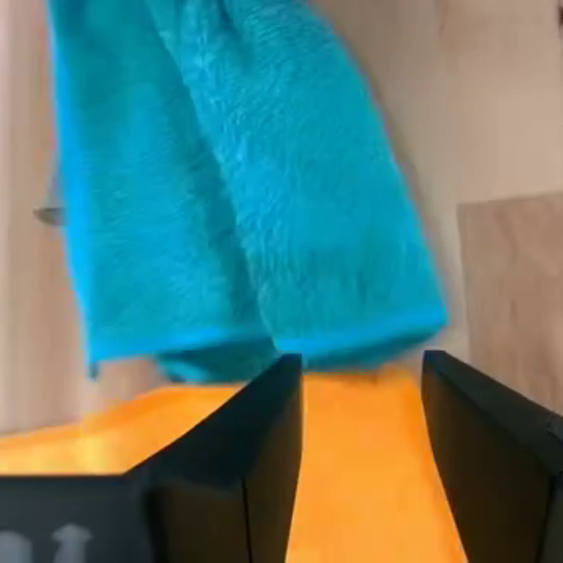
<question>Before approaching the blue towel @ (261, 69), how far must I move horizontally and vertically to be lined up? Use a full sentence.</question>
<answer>The in-plane displacement between the gripper axis and the blue towel @ (261, 69) amounts to 0.026m left and 0.065m up.</answer>
